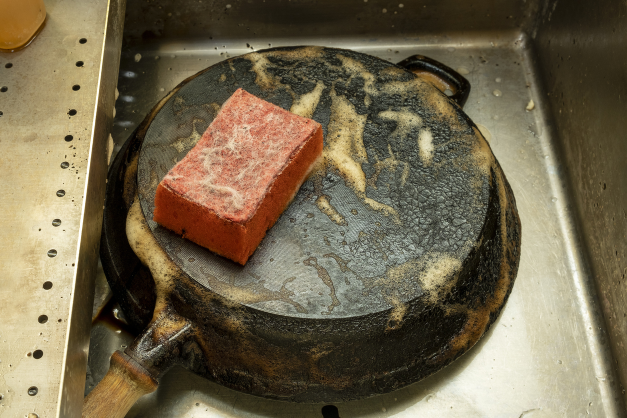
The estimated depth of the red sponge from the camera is 0.500 meters.
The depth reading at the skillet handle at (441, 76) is 0.677 meters.
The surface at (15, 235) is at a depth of 0.484 meters.
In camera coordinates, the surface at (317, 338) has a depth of 0.508 meters.
